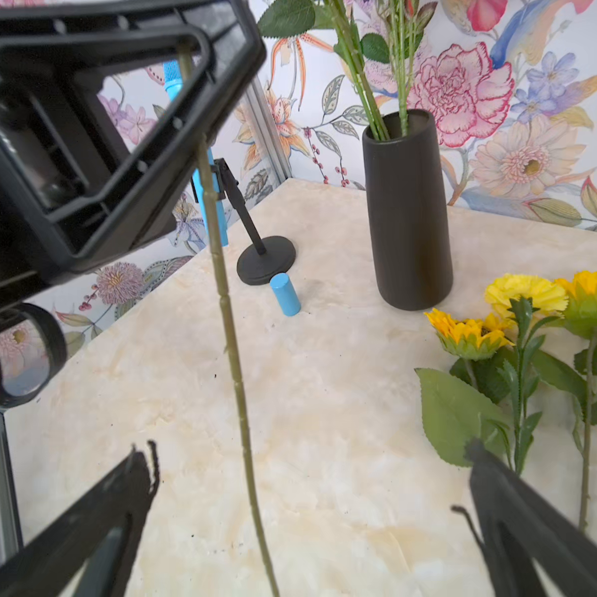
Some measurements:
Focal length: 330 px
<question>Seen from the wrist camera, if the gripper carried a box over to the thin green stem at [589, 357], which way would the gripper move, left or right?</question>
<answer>right</answer>
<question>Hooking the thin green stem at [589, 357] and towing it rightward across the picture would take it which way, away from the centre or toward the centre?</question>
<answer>away from the centre</answer>
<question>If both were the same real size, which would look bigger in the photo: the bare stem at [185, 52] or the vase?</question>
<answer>the bare stem</answer>
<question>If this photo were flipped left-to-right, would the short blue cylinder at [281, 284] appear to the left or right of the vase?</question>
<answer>right</answer>
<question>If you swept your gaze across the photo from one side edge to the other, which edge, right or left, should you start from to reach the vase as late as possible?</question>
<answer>left</answer>
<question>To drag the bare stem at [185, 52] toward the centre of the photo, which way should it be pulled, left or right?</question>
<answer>right</answer>
